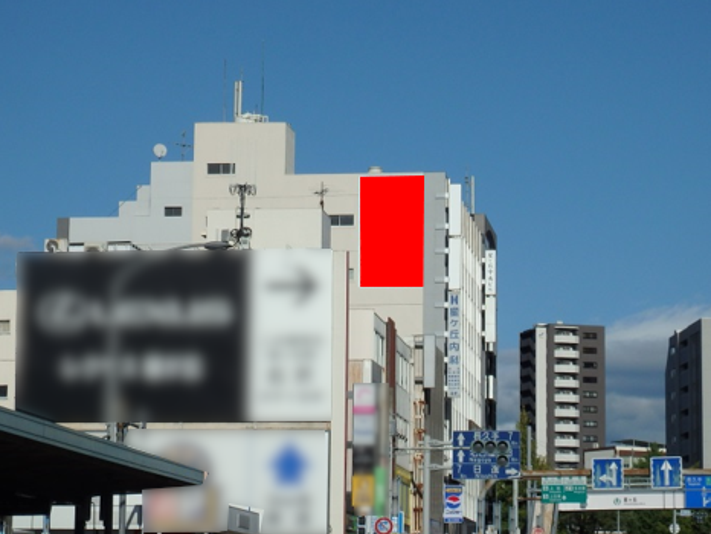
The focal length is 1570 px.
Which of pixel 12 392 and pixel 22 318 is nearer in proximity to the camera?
pixel 22 318

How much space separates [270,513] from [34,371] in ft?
39.1

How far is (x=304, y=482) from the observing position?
63702mm

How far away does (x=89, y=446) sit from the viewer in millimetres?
28669

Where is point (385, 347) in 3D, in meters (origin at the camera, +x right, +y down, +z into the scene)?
(1.47, 3.96, 77.55)

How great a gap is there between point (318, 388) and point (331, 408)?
245cm

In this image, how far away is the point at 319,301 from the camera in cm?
6478

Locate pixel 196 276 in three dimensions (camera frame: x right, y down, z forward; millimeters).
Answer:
(-5708, 358, 56351)

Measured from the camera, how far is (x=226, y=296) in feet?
191

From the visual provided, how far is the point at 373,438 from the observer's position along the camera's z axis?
6936 cm

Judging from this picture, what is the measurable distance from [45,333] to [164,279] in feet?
15.0

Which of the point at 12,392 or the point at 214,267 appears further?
the point at 12,392

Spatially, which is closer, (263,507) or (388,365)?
(263,507)

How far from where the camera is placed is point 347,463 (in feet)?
226

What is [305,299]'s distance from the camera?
6395 centimetres

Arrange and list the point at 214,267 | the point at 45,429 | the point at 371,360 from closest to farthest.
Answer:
the point at 45,429, the point at 214,267, the point at 371,360

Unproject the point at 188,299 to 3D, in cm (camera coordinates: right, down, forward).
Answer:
(-597, 118, 5628)

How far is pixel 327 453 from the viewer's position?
211ft

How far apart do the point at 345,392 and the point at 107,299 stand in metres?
16.7

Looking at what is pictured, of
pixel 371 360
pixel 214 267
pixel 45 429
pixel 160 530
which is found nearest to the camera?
pixel 45 429

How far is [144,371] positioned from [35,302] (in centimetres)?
479

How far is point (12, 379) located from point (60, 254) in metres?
21.7

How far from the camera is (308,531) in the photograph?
210ft
